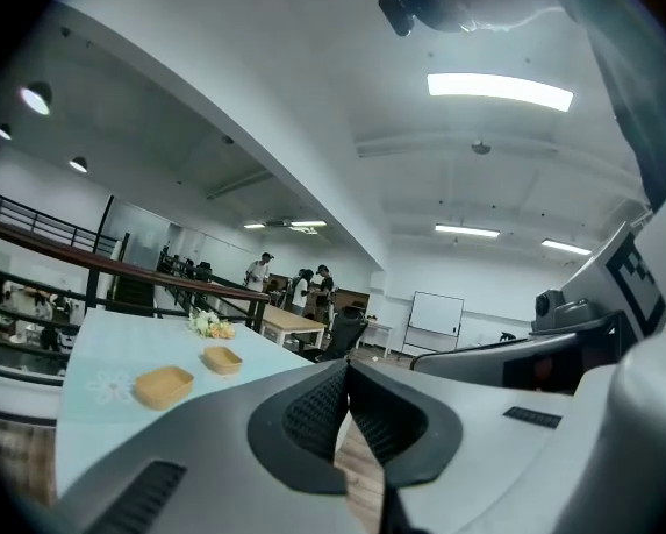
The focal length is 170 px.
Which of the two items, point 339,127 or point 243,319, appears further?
point 339,127

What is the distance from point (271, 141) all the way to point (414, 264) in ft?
13.800

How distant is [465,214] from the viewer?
3.202 metres

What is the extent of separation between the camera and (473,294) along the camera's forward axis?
346.9 centimetres

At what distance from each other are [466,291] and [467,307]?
39.7 cm

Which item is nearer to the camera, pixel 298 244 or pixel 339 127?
pixel 339 127

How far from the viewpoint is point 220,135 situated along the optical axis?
2.774m

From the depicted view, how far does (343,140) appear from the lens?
221.5cm

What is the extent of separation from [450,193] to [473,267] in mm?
2029

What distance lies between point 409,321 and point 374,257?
1856mm

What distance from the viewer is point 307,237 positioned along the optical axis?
6.314 metres

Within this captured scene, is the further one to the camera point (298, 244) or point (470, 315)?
point (298, 244)

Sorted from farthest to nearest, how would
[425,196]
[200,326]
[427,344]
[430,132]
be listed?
1. [427,344]
2. [425,196]
3. [430,132]
4. [200,326]

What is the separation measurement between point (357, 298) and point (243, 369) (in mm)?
4543

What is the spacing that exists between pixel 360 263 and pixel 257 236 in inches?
168.07

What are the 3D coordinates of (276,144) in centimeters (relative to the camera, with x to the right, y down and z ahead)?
(-51.0, -107.9, 136.2)

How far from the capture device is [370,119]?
1.998 metres

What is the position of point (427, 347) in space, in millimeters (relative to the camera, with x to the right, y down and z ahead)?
(2277, 1950, 3703)

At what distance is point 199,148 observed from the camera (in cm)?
313.7

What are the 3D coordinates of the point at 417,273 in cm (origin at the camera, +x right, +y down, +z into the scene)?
(220.4, 17.1, 428.3)

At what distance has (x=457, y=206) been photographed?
121.25 inches

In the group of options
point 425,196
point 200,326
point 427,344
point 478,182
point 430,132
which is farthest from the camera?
point 427,344

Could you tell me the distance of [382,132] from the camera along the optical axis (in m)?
2.149
